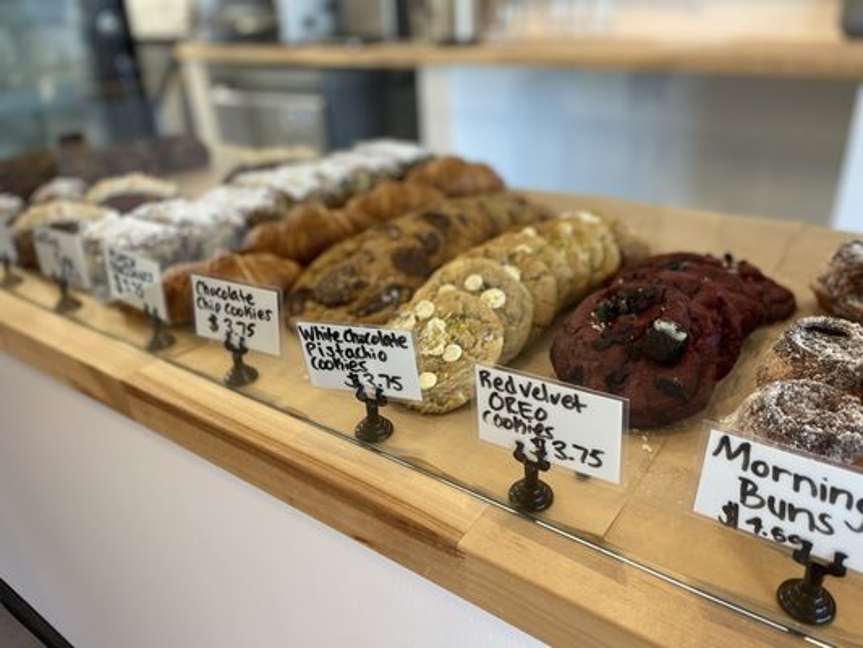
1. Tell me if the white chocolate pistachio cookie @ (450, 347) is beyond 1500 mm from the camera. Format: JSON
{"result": false}
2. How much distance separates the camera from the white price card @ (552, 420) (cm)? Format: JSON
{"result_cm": 60.7}
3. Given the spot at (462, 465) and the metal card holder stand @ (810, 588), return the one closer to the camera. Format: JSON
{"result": "metal card holder stand @ (810, 588)"}
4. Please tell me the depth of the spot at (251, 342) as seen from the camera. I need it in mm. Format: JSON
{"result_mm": 755}
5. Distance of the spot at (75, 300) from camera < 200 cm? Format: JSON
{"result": true}
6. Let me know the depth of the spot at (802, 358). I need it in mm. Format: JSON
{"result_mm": 660}
